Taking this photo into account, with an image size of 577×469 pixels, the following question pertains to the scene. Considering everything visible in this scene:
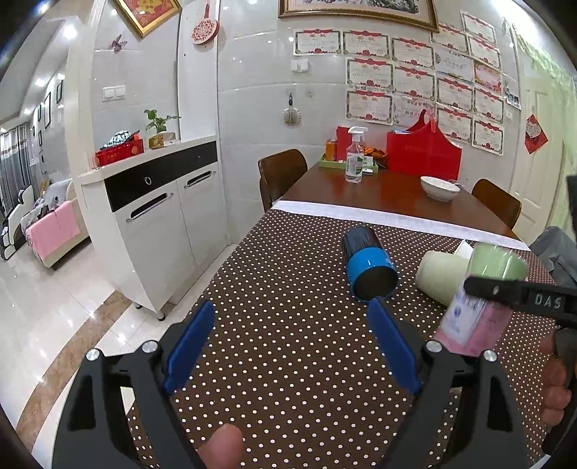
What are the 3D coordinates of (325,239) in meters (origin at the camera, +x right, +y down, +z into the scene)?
(0.072, -0.007, 0.444)

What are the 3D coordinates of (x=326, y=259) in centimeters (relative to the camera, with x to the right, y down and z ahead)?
(6.3, 3.1, 38.3)

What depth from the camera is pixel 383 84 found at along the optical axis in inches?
37.35

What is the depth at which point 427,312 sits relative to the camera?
0.875 feet

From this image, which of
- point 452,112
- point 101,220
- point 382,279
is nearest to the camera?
point 382,279

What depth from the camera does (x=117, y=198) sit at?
72.2 cm

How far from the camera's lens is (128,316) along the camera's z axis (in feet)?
3.595

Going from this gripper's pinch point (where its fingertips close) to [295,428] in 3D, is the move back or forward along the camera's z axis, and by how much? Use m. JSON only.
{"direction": "forward", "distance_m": 0.022}

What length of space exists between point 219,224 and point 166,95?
108.2cm

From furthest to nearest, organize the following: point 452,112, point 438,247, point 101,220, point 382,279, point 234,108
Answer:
point 234,108, point 452,112, point 101,220, point 438,247, point 382,279

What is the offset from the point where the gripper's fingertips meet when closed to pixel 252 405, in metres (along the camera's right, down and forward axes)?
(-0.036, 0.126, 0.043)

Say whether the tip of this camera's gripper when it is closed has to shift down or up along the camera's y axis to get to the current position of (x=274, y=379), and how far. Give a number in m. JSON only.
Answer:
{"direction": "down", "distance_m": 0.109}

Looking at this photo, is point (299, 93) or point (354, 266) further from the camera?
point (299, 93)

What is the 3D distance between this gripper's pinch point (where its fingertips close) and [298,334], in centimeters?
14.5

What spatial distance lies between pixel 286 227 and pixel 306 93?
3.451 feet

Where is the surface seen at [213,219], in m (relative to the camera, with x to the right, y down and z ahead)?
(-0.544, -0.163, 1.500)

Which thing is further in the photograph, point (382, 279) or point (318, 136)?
point (318, 136)

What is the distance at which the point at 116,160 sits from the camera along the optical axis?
75.3cm

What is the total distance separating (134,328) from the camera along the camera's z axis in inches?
40.55

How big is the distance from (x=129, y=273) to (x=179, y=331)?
1156 mm

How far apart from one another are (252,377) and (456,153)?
4.196 feet

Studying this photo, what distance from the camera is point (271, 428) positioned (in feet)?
0.499

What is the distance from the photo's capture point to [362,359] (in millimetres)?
219

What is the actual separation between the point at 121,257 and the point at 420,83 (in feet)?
6.146

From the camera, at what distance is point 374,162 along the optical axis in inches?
42.29

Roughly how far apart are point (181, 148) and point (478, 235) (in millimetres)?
1385

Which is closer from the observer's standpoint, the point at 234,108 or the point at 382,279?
the point at 382,279
